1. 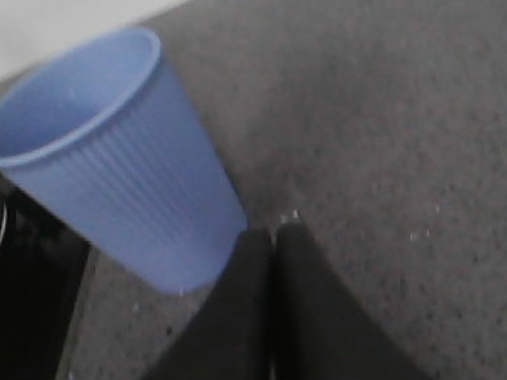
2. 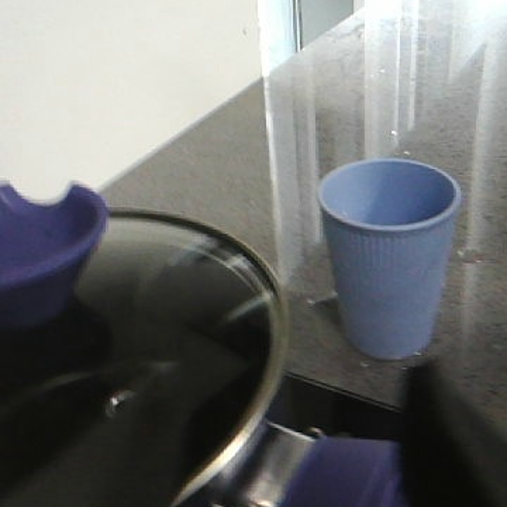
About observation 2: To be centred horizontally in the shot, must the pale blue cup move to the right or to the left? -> left
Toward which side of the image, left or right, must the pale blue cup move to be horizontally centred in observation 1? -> right
